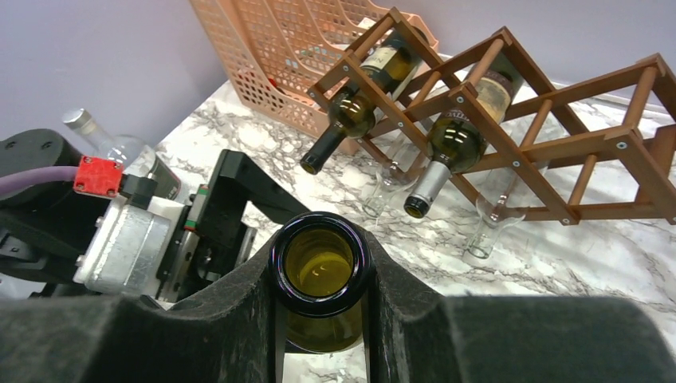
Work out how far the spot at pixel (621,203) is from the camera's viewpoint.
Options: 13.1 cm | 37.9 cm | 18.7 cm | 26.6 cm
37.9 cm
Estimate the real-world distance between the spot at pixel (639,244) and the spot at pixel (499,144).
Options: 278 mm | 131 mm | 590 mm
278 mm
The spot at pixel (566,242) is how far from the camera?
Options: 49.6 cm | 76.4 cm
49.6 cm
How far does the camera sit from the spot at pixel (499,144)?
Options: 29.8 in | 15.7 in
15.7 in
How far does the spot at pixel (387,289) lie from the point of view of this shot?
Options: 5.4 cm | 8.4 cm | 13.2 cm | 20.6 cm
8.4 cm
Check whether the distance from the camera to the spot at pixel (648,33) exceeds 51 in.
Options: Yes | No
No
